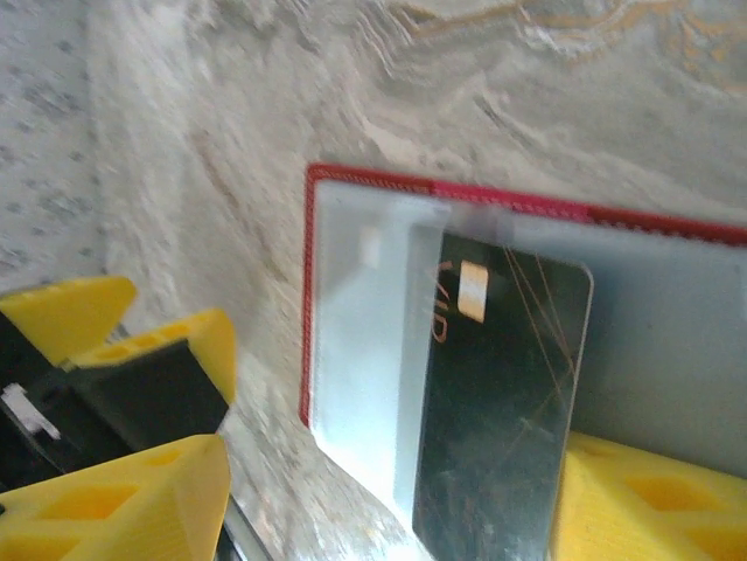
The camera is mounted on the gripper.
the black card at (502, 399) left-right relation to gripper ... Right.
